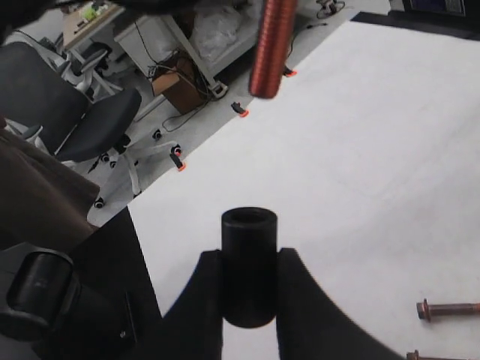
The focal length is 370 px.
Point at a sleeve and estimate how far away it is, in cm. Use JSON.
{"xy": [250, 274], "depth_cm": 10.7}
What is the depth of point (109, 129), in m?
2.12
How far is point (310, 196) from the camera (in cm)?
52.0
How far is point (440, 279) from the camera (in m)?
0.36
